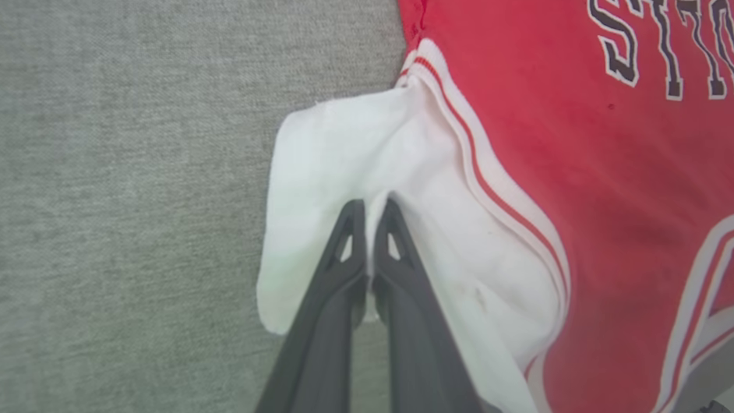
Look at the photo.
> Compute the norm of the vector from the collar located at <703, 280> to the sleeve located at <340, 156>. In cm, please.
17.7 centimetres.
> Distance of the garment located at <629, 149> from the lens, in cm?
16.5 centimetres.
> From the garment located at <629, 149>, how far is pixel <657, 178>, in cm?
2.1 centimetres.
